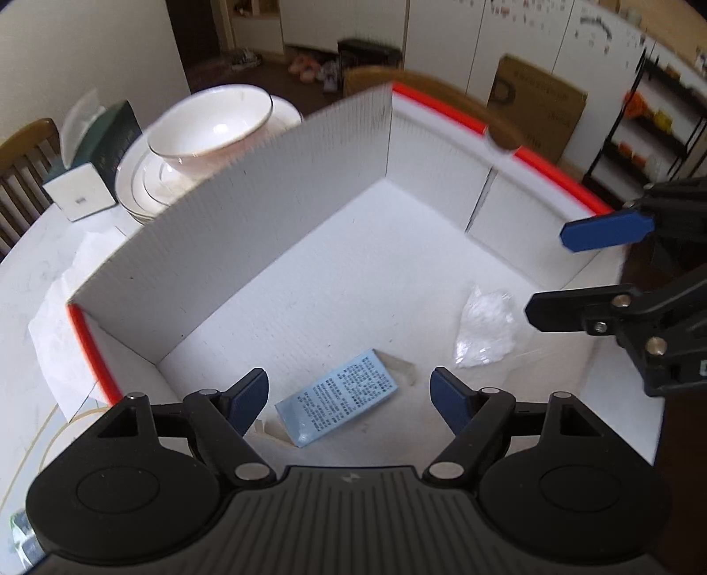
Query: What distance is pixel (236, 51) from the camera at? [metres]
Result: 2.111 m
Query: Give me the depth of the blue box near (337, 399). [metres]
Result: 0.187 m
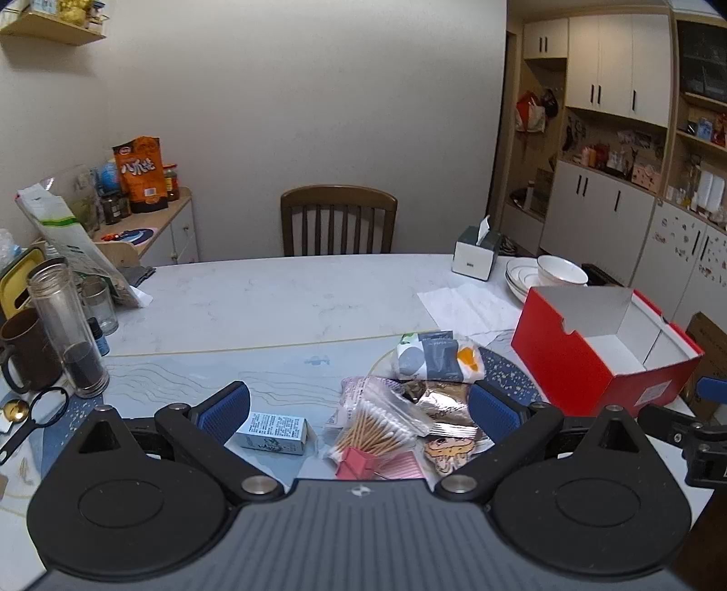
Query: What distance is the tissue box near (475, 252) from the camera at? [metres]
Result: 0.689 m
Query: Give me the depth of the small blue-white carton near (275, 433). [metres]
Result: 0.320 m
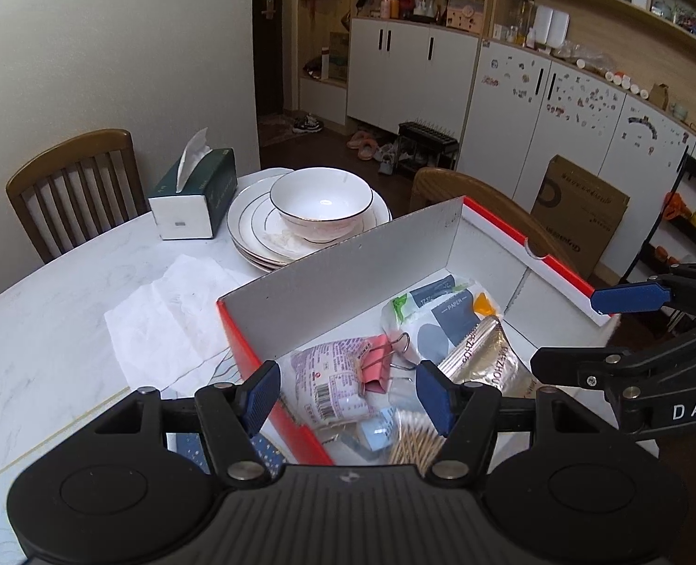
Query: What distance is the printed pouch near (333, 384) from the camera at? [metres]
Result: 0.256 m
Query: Give me the depth of pixel (368, 48). [metres]
Result: 1.984 m
